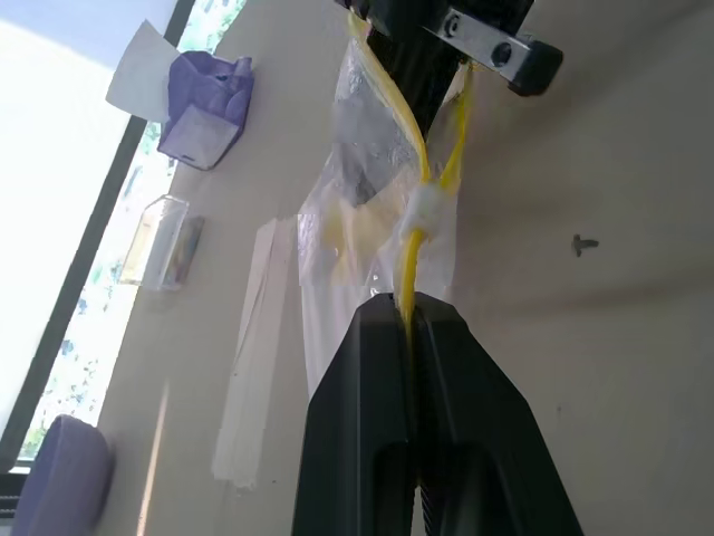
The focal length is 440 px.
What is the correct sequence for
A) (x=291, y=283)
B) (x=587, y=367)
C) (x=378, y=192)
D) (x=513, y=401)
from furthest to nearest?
(x=291, y=283), (x=378, y=192), (x=587, y=367), (x=513, y=401)

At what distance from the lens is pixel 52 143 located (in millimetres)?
783

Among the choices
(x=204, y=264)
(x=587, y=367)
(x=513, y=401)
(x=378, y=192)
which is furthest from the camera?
(x=204, y=264)

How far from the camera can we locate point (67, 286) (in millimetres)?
766

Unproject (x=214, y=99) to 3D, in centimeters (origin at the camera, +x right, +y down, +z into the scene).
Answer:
(-15.6, -19.2, 48.0)

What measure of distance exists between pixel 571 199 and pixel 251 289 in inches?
9.20

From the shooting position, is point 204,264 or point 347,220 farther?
point 204,264

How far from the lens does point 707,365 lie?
91 mm

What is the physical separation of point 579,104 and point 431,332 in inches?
4.23

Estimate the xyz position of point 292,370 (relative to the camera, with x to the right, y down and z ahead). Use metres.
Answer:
(-0.034, 0.051, 0.233)

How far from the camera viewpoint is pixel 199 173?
1.956 feet

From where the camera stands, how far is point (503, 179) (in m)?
0.154

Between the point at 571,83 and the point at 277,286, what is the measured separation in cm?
19.8

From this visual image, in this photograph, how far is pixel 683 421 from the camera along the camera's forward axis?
9.2cm

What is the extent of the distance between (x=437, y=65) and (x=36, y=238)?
83.9 cm

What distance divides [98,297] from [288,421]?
0.745 meters

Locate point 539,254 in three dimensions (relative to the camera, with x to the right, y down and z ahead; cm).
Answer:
(5.6, -0.6, 13.4)

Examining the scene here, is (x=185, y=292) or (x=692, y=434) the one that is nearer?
(x=692, y=434)

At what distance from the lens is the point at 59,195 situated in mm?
779

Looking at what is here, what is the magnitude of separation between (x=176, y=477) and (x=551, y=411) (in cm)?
29.2

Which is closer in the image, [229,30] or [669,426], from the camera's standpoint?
[669,426]

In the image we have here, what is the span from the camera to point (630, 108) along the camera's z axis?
0.408 ft

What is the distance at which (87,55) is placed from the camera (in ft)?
2.758
